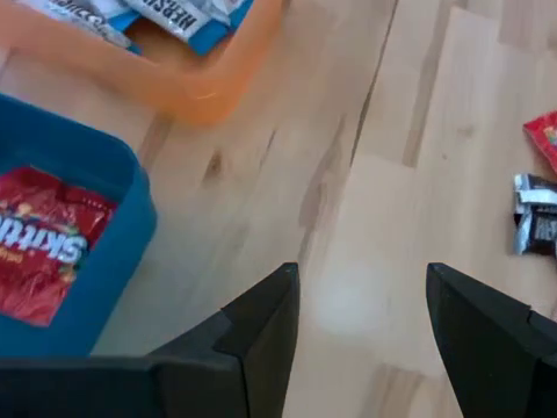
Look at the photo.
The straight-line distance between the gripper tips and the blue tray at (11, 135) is 212 millimeters.
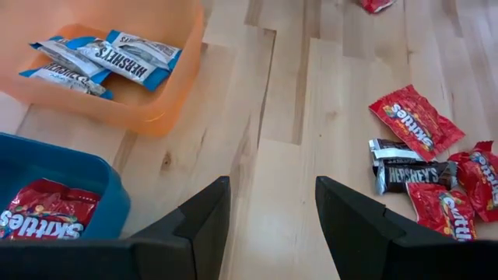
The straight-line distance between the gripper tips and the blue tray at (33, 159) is 202 millimeters.
